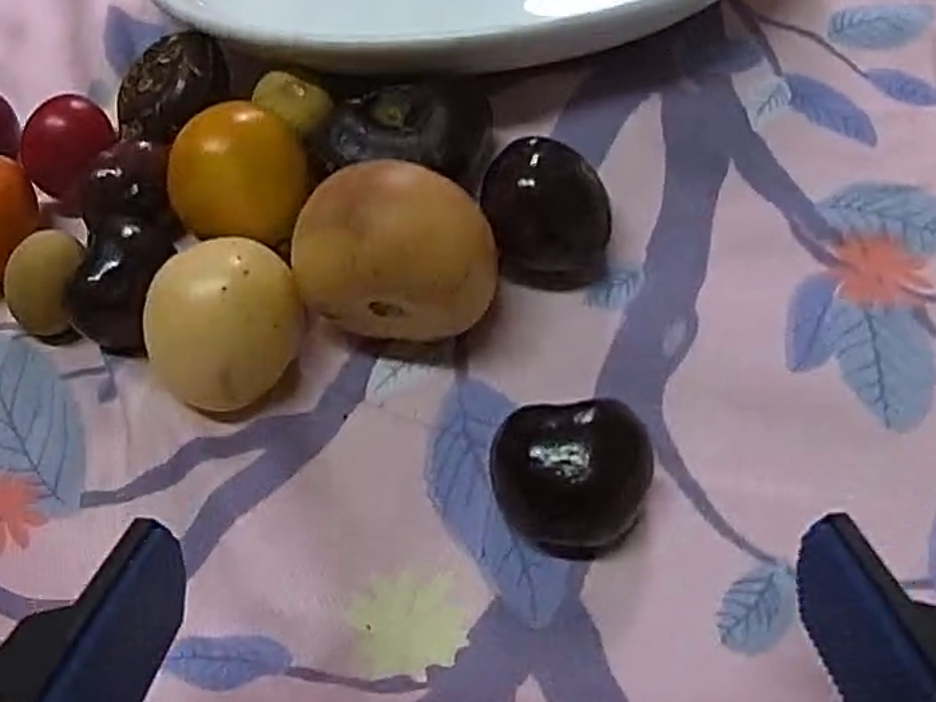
Q1. If a tape measure were stretched from the tan oval fruit at column 391, row 246 to the dark glossy plum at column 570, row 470, which way would it unroll in the image, left or right?
[1] left
[2] right
A1. 2

Q2. If the tan oval fruit at column 391, row 246 is to end up where the dark glossy plum is now, must it go right or left in the camera view?
[1] right
[2] left
A2. 1

